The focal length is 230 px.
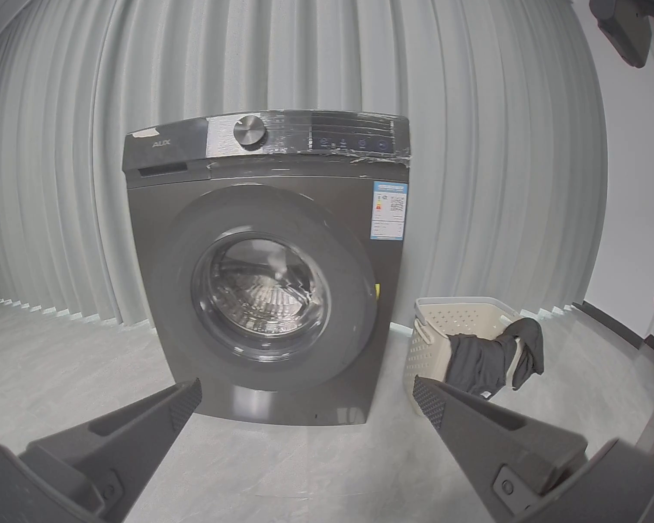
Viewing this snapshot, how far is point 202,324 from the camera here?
45.2 centimetres

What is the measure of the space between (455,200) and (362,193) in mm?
838

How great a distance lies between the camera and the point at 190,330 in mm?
443

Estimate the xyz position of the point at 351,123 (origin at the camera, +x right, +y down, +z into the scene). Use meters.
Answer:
(0.048, -0.248, 0.369)

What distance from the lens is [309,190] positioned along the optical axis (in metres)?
0.397

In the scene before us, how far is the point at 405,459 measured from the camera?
506 millimetres

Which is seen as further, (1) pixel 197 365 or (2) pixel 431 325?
(2) pixel 431 325

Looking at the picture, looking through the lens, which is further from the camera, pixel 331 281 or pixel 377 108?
pixel 377 108

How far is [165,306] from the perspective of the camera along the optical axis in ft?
1.368

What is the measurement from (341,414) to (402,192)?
2.029 ft

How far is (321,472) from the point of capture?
46.9cm

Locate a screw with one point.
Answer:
[110,488]

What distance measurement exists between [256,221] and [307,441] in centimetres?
64.7

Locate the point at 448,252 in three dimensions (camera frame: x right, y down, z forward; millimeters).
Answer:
(616, -46, 1080)

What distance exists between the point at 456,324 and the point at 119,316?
167.7cm

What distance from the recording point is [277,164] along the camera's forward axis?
14.78 inches

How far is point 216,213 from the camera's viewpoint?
371 millimetres

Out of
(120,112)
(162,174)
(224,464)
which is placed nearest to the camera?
(162,174)
